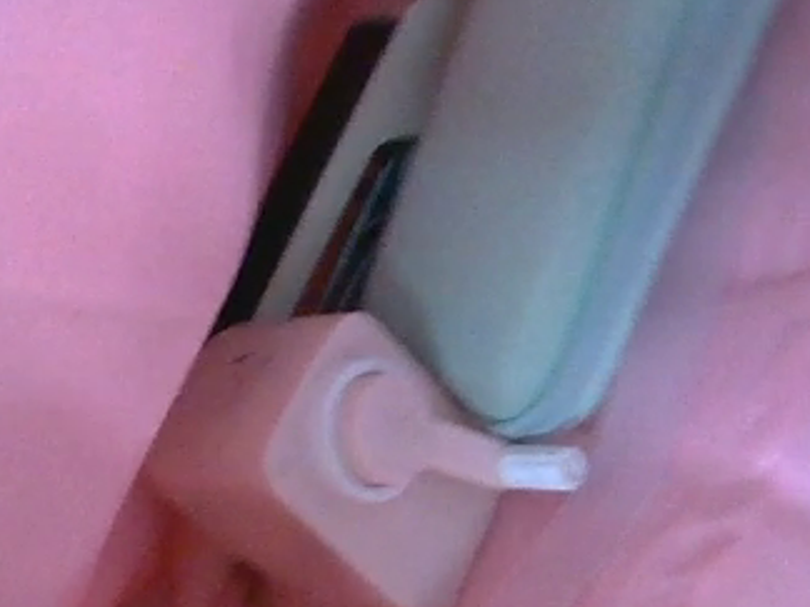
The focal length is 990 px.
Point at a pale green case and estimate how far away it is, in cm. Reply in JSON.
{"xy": [638, 91], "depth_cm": 20.0}
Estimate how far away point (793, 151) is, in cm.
19.8
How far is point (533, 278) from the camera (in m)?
0.206
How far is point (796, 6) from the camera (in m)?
0.201
